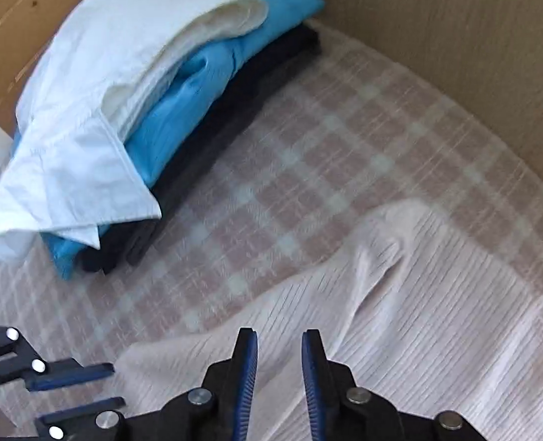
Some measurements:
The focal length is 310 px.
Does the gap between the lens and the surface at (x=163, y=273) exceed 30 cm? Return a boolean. False
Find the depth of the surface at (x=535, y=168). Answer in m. Somewhere near 0.150 m.
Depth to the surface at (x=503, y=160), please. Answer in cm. 16.0 cm.
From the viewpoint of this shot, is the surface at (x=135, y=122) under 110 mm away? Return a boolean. False
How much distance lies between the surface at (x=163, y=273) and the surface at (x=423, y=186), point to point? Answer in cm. roughly 18.9 cm
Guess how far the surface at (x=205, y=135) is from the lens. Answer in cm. The depth is 22.1 cm.
